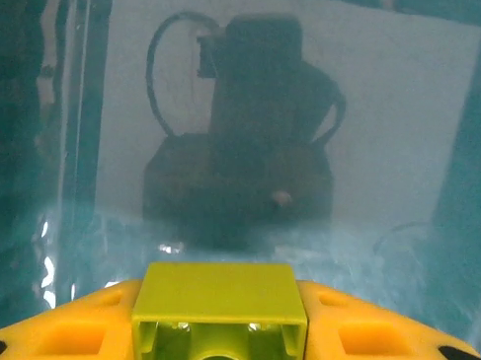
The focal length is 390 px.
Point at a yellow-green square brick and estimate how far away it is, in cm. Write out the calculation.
Location: (220, 328)
Edges: (132, 327), (306, 327)
Size in the image = 306 - 132 = 174 px
Real size ~ 3.1 cm
Distance from the camera = focal length * real size / size in the image = 390 * 3.1 / 174 = 6.9 cm
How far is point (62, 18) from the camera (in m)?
0.098
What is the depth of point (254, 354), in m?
0.079
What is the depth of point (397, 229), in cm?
10.7
